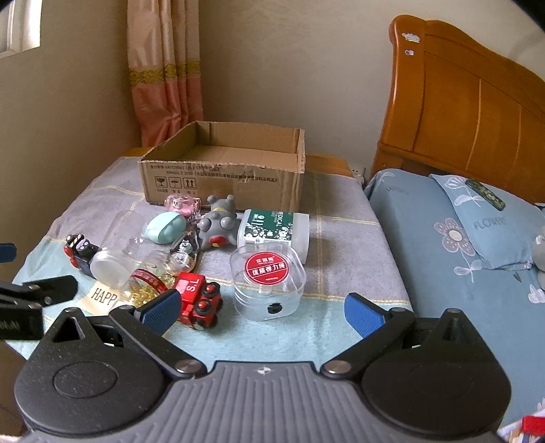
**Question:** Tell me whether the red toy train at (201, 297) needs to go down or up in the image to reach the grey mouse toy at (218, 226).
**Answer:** Up

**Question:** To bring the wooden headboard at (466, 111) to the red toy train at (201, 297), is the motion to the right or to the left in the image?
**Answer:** Left

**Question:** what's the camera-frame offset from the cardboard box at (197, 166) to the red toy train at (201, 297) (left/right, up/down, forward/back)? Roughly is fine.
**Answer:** Right by 0.03 metres, down by 0.16 metres, back by 0.11 metres

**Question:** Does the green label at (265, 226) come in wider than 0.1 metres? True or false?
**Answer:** False

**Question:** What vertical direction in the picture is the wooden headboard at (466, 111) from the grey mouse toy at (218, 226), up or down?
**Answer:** Up

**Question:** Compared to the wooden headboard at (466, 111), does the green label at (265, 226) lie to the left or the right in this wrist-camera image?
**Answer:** Left

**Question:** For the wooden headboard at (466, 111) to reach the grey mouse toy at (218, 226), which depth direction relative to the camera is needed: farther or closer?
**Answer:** Closer

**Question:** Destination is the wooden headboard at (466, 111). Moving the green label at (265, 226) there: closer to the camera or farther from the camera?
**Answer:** Farther

